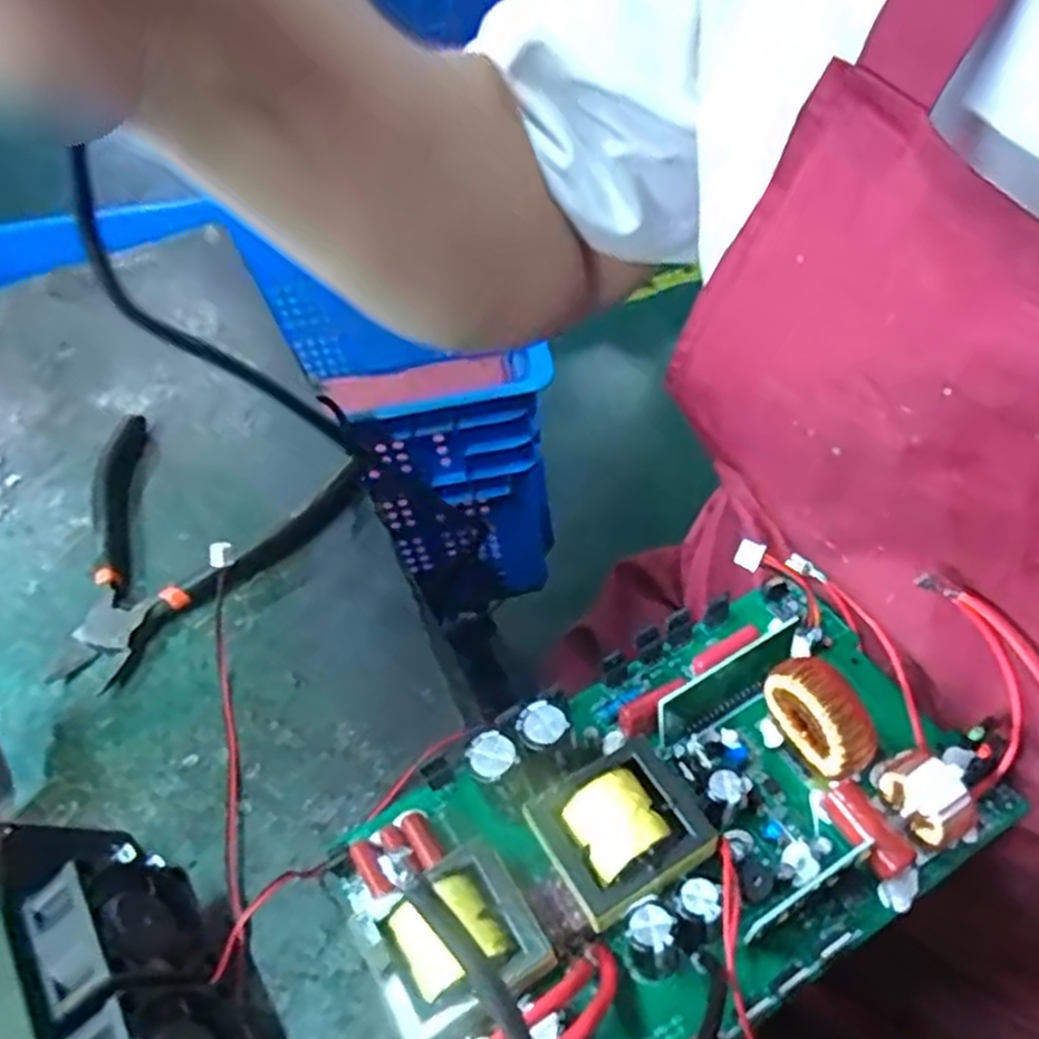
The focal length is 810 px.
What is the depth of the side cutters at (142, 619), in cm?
35.6
